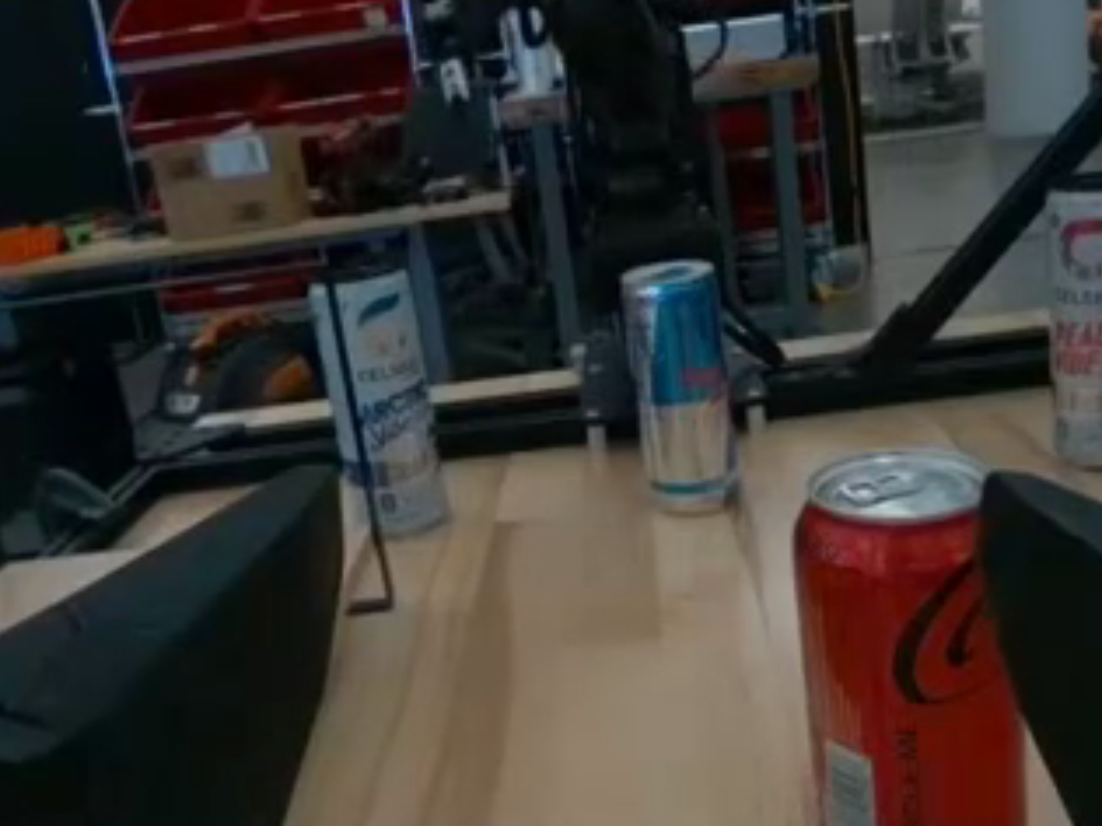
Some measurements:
Q1. how wide the blue-and-silver can seen at (669,292) is?
(A) 10.5 cm
(B) 4.8 cm
A1. (B)

Q2. which one is more distant the blue-and-silver can seen at (669,292) or the red can seen at (911,698)
(A) the blue-and-silver can
(B) the red can
A2. (A)

Q3. What's the end-to-end length of the blue-and-silver can seen at (669,292)?
(A) 7.7 cm
(B) 4.3 cm
(C) 2.4 cm
(D) 14.0 cm
A3. (D)

